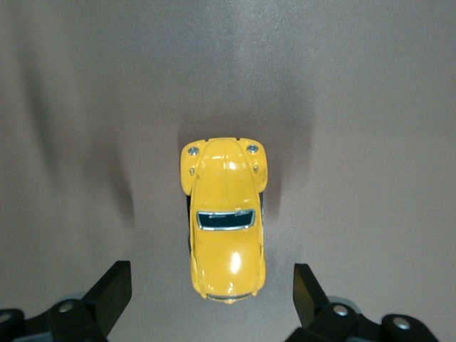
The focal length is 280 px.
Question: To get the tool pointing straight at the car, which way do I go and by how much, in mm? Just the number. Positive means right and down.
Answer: 8, -37

